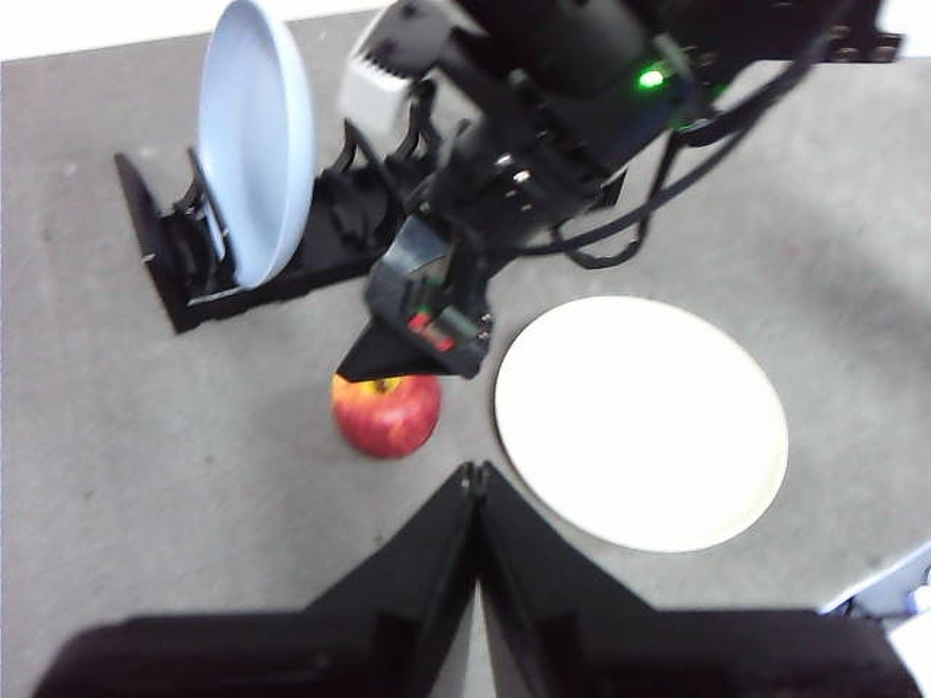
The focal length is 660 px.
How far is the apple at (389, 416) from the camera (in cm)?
41.5
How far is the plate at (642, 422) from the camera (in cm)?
43.9
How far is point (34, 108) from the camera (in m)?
0.64
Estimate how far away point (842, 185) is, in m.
0.67
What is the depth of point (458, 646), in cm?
10.1
